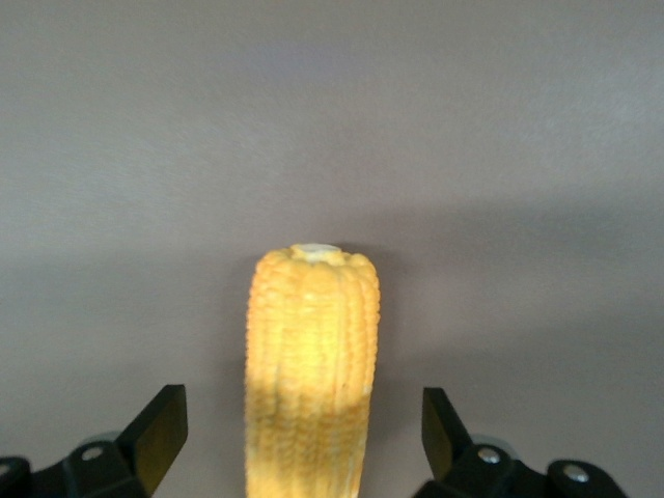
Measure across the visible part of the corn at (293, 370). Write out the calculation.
Actual span ~ 4.7 cm
Opposite edges: (245, 369), (372, 374)
Span in the image = sqrt((372 - 245)**2 + (374 - 369)**2) = 127 px
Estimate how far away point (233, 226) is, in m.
0.181
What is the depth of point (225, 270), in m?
0.184
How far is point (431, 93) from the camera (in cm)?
16.8
